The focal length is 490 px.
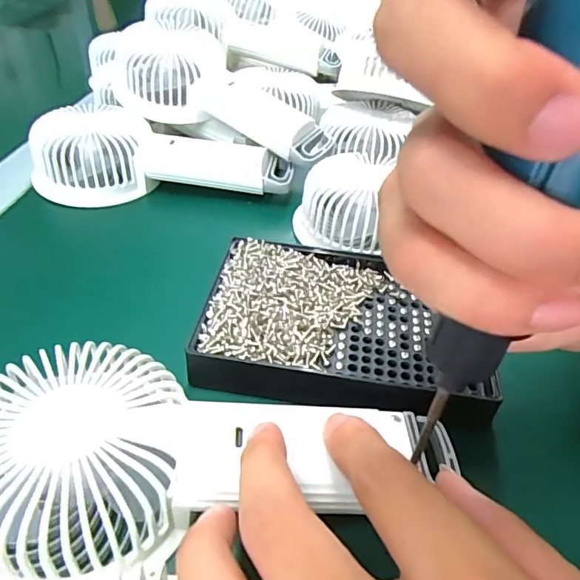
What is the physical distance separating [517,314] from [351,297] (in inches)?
5.75

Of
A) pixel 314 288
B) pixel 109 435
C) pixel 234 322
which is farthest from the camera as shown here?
pixel 314 288

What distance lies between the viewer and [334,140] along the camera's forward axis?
354 millimetres

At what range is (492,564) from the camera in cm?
10.0

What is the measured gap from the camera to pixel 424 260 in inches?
4.51

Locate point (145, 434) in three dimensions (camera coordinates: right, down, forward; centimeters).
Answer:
(-4.9, 4.9, 16.6)

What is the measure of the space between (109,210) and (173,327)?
91 mm

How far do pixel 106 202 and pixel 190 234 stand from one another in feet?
0.20

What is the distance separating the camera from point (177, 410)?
17.5 centimetres

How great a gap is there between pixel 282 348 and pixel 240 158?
16.9 cm

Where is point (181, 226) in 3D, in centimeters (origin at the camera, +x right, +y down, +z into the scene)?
(-7.7, -4.5, 34.5)

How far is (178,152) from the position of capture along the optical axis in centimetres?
33.4

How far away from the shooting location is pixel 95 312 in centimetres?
33.1

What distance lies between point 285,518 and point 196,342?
0.11 metres

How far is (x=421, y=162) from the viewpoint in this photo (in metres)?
0.10

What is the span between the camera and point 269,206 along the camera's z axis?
0.34 m

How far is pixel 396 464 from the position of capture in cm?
13.3

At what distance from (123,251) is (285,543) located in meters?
0.27

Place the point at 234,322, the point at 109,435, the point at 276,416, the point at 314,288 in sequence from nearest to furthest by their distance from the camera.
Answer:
the point at 109,435 → the point at 276,416 → the point at 234,322 → the point at 314,288

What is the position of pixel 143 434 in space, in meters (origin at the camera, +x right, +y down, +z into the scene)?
(-0.050, 0.049, 0.165)

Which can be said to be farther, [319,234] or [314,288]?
[319,234]

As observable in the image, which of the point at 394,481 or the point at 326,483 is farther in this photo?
the point at 326,483

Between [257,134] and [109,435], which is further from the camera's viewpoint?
[257,134]
